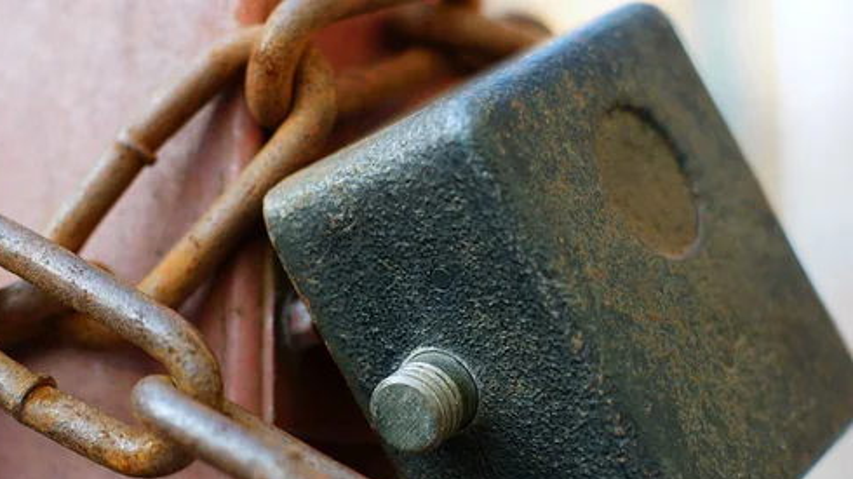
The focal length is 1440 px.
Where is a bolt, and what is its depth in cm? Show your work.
Location: (423, 401)
Edges: (382, 436), (465, 368)
Apparent size = sqrt((465 - 382)^2 + (436 - 368)^2) = 107 px
True size ≈ 1.2 cm
Depth = focal length * true size / apparent size = 1440 * 1.2 / 107 = 16.1 cm
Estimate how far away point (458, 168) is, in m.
0.154
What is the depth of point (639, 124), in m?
0.181
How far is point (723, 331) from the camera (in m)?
0.175
